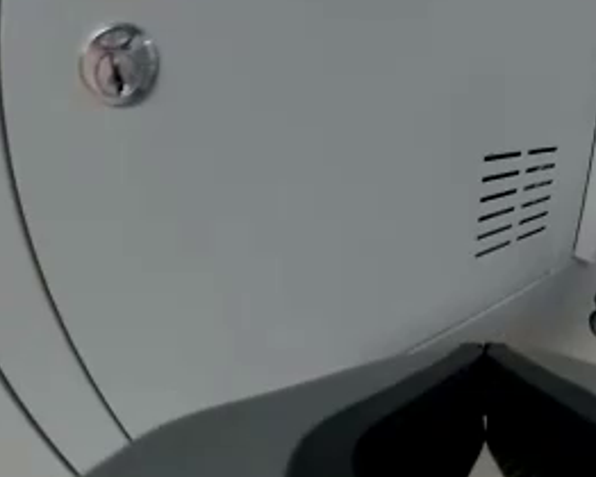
1. Give me the range from the camera to the point at (426, 275).
6.5 inches.
2. Give me the range from the camera to the point at (192, 294).
5.2 inches.
3. Give me the range from the camera to the point at (451, 289).
7.0 inches.
4. Give me the range from the camera to the point at (481, 260).
6.9 inches.
5. Give me the range from the camera to the point at (481, 300).
7.5 inches.
6. Give me the range from the camera to the point at (226, 303).
5.4 inches.
7. what is distance between the point at (451, 289) and the point at (426, 275)
1.0 inches.
